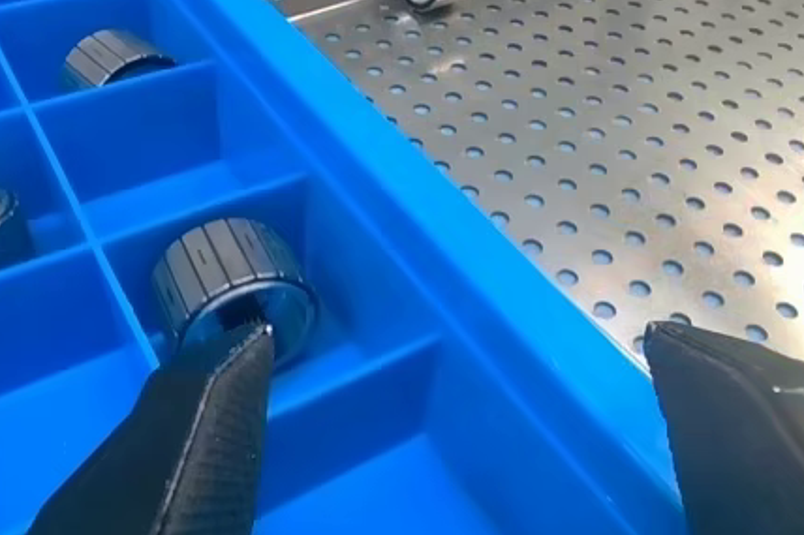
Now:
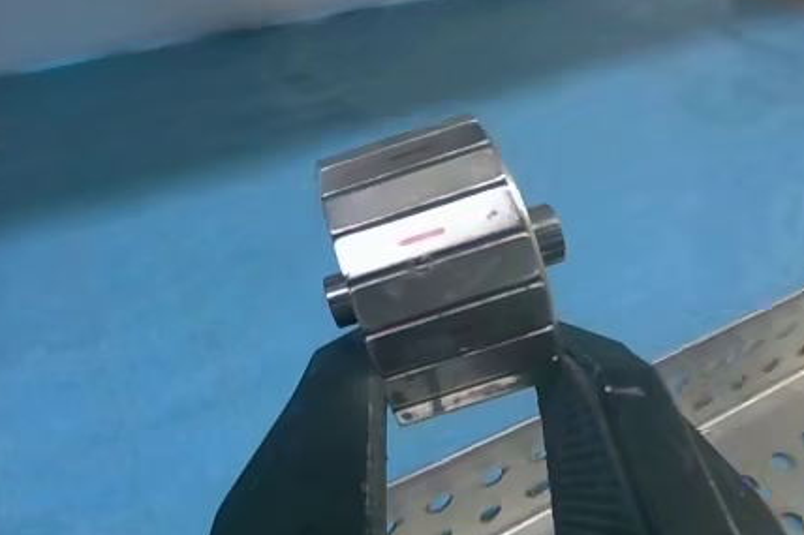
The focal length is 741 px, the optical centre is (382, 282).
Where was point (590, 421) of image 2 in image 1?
on the gripper
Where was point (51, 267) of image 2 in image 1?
out of view
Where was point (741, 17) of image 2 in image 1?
out of view
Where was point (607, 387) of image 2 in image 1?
on the gripper
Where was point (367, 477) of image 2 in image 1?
on the gripper
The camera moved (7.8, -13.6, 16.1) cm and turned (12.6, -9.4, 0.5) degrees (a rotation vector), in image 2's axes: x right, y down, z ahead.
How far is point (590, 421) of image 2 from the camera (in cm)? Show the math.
In image 1: it moves with the camera, so can't triangulate
Estimated depth ≈ 7.8 cm
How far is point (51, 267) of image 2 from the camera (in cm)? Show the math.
In image 1: out of view, so can't triangulate
Estimated depth ≈ 30.9 cm
